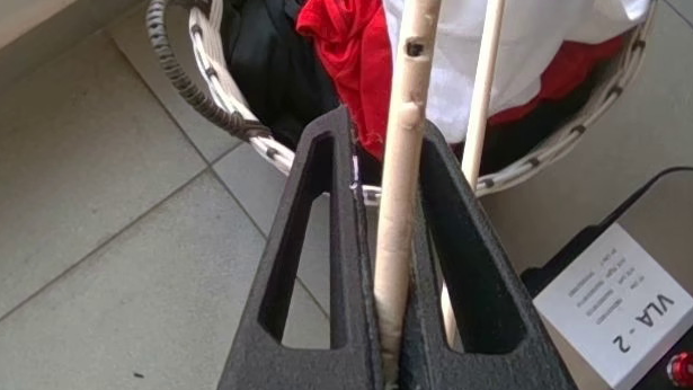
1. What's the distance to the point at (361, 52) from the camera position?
Looking through the camera, the point at (361, 52) is about 57.5 centimeters away.
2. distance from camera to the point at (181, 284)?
The depth at the point at (181, 284) is 84.1 centimeters.
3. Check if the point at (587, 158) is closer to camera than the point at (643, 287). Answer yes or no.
No.
